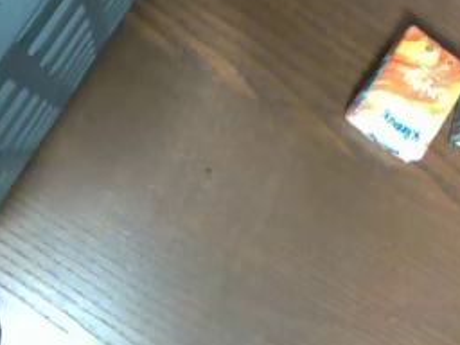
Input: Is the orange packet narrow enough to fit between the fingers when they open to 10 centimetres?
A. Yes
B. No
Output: A.
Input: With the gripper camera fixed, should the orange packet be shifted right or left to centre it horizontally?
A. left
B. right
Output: A.
